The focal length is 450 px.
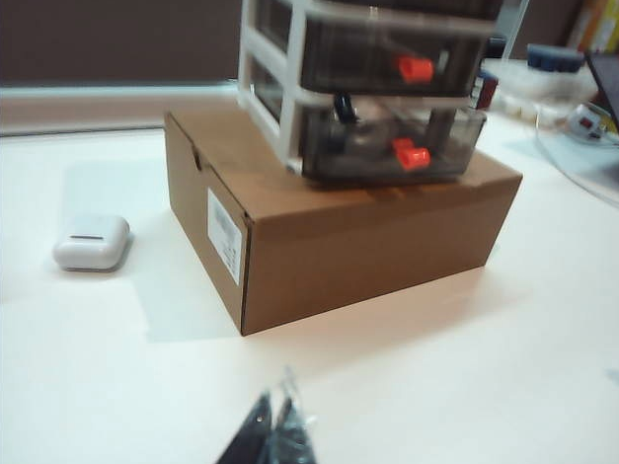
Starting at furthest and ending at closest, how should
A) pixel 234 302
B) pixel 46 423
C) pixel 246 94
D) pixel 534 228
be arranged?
pixel 534 228 > pixel 246 94 > pixel 234 302 > pixel 46 423

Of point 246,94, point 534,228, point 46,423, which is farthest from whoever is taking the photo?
point 534,228

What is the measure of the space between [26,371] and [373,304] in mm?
221

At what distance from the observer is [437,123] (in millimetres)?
303

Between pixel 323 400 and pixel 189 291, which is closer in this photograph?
pixel 323 400

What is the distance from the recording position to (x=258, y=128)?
35.5 centimetres

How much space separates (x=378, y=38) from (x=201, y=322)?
0.207m

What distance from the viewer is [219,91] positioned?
2.298 ft

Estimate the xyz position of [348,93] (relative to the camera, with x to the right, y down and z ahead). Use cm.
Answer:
(2.3, -8.4, 27.1)

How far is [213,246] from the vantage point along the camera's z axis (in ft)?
1.017

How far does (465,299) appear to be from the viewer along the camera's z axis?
0.352 meters

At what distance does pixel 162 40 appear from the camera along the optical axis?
62.1cm

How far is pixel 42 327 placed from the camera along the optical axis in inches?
10.93

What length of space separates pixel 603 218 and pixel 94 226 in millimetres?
523

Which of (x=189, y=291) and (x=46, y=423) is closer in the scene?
(x=46, y=423)

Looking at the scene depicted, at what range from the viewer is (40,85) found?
0.586 metres

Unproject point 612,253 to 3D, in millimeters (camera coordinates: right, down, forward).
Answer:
(303, 21, 443)

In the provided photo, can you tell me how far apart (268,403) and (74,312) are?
0.140m

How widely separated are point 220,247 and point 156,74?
0.446 metres

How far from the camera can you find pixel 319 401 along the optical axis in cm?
25.8

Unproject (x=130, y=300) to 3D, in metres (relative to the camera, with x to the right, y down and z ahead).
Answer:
(-0.120, 0.046, 0.305)

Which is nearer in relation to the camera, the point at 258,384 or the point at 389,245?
the point at 258,384

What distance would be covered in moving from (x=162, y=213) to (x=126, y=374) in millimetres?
173
